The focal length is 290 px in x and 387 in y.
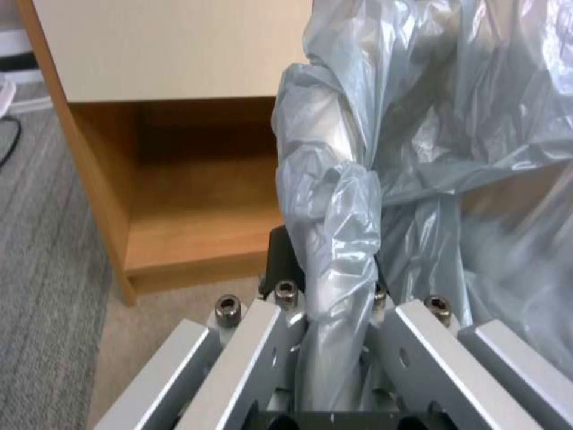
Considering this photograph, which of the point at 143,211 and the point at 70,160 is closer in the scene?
the point at 143,211

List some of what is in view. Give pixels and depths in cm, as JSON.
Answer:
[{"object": "bag", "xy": [333, 221], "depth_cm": 9.9}]

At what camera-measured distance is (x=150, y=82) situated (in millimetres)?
289

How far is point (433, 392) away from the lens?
0.239 feet

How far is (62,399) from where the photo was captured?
39.0cm

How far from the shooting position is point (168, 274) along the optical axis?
0.47 m

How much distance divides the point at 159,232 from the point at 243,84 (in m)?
0.26

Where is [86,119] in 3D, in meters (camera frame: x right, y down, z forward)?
(-0.228, -0.081, 0.330)

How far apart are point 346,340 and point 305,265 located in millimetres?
25

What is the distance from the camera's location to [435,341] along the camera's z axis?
0.246 feet

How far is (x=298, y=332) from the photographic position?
9.7cm

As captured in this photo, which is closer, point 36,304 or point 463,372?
point 463,372

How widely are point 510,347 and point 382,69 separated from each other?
0.283 feet

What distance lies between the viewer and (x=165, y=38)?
27.0 cm

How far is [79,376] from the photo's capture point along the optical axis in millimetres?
408

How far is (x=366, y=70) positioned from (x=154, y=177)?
509 millimetres

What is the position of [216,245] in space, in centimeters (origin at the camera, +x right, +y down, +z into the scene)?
(-11.3, 3.7, 47.3)

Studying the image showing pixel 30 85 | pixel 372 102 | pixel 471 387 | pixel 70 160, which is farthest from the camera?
pixel 30 85
